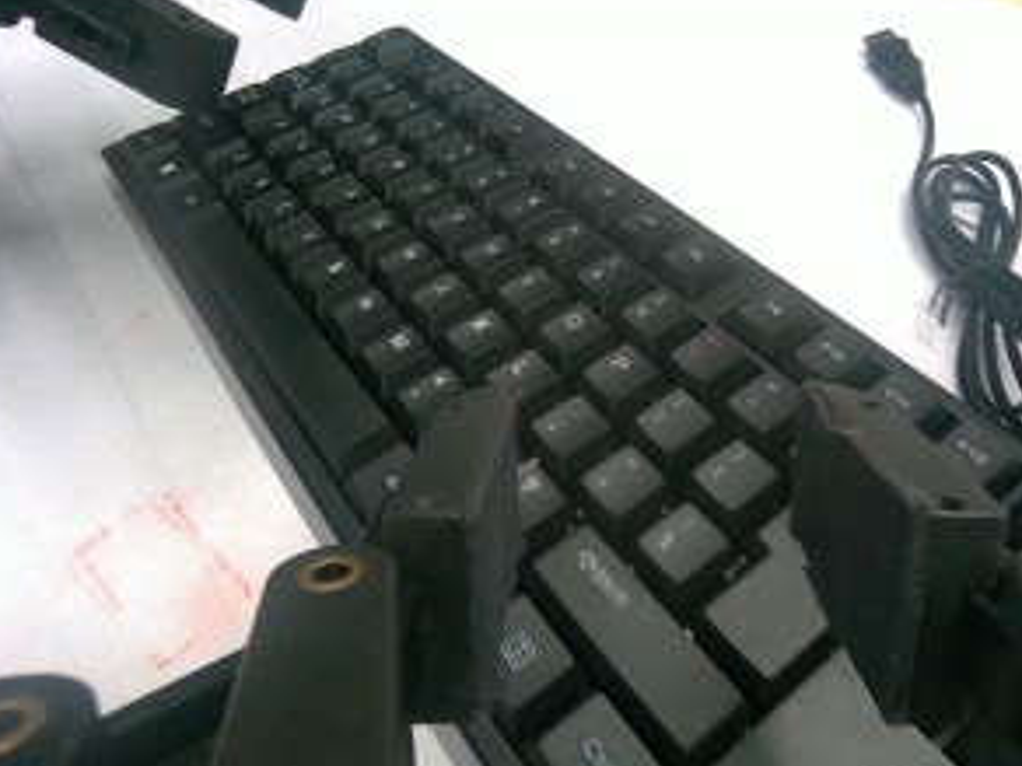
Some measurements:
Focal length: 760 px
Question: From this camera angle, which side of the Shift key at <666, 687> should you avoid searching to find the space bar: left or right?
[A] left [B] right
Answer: [B] right

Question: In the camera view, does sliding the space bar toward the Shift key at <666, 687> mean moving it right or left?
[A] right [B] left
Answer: [A] right

